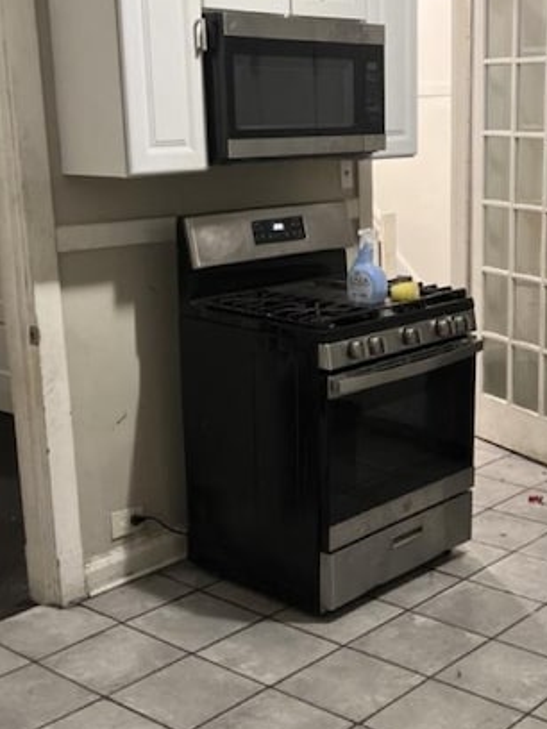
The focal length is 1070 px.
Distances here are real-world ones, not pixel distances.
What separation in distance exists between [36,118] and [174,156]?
0.40 metres

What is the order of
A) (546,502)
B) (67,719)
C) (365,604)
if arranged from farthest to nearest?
(546,502) > (365,604) > (67,719)

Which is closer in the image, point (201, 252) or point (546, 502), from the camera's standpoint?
point (201, 252)

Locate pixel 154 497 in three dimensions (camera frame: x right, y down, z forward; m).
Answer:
(-0.38, 0.43, 3.53)

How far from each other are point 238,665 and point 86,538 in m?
0.70

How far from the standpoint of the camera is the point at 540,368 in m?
4.38

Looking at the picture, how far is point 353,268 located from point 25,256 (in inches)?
37.7

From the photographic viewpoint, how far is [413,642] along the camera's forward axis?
3.00m

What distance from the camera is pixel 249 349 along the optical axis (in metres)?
3.14

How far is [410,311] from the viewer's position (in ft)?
10.5

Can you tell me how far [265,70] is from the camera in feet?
10.3

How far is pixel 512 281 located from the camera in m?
4.47

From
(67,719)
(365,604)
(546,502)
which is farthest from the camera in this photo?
(546,502)

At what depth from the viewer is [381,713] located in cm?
265

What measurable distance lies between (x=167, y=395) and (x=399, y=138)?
3.91ft

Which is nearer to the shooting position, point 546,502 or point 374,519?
point 374,519

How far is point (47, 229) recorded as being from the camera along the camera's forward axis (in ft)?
10.2

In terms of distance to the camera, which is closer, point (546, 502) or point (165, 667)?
point (165, 667)

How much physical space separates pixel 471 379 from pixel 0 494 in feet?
6.39

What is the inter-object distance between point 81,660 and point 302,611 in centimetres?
65

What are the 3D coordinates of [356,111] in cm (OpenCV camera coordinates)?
(27, -81, 342)

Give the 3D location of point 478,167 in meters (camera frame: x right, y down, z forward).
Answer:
(0.88, -0.85, 4.56)

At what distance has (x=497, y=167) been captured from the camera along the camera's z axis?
450cm
